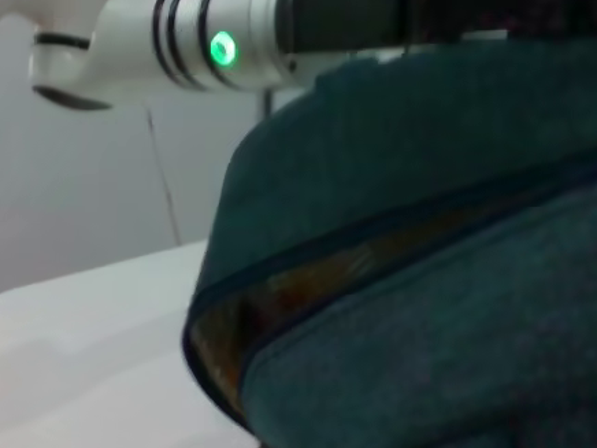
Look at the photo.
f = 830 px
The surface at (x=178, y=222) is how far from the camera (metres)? 1.51
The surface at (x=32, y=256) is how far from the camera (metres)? 1.53
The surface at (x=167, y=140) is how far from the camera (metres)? 1.44
